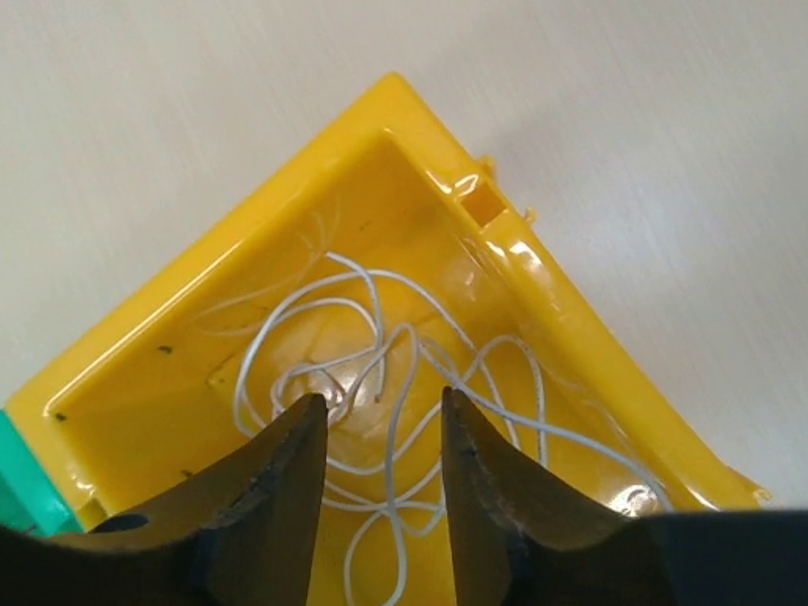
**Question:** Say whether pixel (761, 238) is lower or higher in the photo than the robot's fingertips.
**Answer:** higher

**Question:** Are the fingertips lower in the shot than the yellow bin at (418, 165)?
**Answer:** yes

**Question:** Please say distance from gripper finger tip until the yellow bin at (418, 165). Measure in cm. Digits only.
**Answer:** 5.7

